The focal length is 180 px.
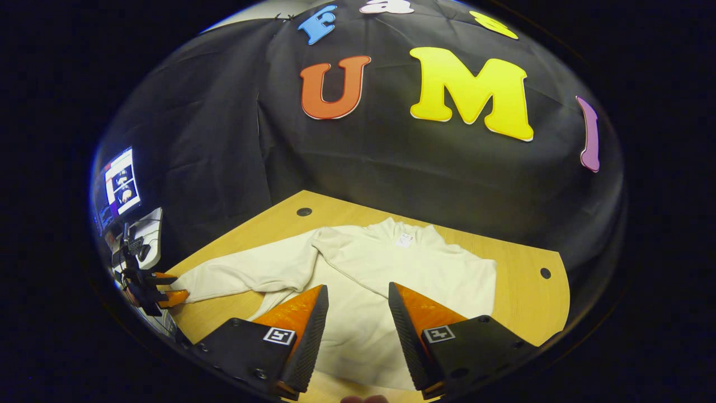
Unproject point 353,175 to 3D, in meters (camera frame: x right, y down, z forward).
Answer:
(-0.021, -0.125, 0.635)

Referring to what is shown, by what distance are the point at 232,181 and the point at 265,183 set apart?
0.598 feet

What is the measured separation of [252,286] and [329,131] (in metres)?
0.595

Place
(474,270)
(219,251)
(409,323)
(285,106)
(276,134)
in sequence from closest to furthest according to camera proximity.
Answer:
(409,323)
(474,270)
(219,251)
(285,106)
(276,134)

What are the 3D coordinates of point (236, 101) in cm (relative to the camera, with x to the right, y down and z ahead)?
(-56.0, -54.4, 53.3)

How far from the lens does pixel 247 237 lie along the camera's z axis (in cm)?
46.9

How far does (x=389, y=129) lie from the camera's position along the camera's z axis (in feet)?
1.626

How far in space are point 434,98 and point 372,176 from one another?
0.356m

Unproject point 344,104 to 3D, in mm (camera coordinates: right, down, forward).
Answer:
(-48, -391, 521)

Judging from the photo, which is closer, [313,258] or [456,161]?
[313,258]

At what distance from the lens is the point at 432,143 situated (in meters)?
0.453

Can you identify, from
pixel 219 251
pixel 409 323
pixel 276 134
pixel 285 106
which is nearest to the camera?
pixel 409 323

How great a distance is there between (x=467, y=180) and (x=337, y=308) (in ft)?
1.617

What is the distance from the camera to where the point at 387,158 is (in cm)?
54.3

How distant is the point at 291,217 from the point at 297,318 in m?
0.537

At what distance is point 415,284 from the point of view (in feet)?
1.105

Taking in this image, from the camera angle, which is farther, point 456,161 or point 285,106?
point 285,106

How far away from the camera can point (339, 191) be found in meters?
0.703

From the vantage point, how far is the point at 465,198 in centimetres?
47.6

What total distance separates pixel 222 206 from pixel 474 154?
1.079 metres

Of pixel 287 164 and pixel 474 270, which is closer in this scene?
pixel 474 270

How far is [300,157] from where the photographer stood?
2.345 ft

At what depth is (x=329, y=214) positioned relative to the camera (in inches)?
24.21
